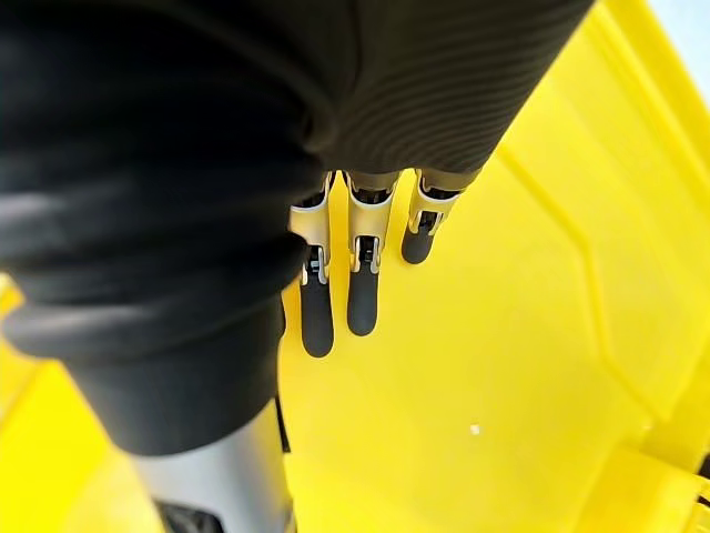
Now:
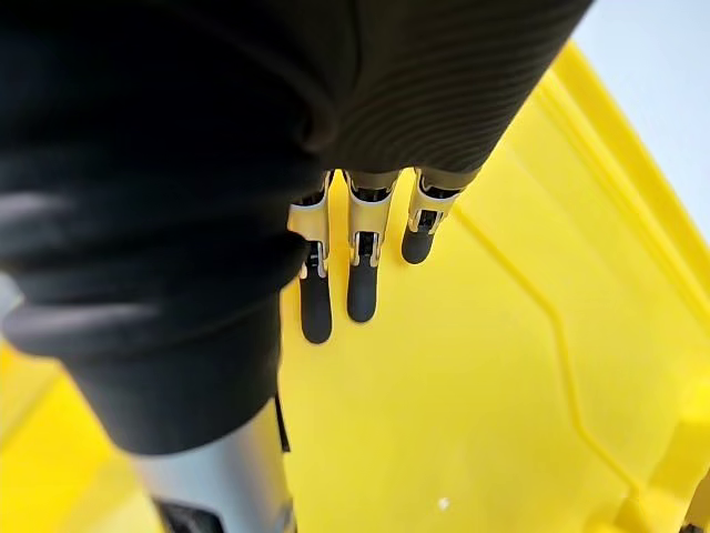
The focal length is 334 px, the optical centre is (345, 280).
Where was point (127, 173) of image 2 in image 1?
on the gripper
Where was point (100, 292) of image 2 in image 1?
on the gripper
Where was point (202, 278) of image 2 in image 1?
on the gripper
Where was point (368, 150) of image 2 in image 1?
on the gripper
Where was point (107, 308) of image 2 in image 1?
on the gripper
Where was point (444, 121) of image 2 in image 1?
on the gripper
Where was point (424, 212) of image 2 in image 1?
on the gripper
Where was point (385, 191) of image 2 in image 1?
on the gripper
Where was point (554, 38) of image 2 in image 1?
on the gripper
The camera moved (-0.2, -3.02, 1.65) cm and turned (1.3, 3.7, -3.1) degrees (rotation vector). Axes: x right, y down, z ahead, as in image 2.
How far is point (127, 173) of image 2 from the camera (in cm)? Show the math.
Match in image 1: it moves with the camera, so can't triangulate
Depth by eye ≈ 4.0 cm
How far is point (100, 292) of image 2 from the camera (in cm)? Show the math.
Match in image 1: it moves with the camera, so can't triangulate
Depth by eye ≈ 4.5 cm
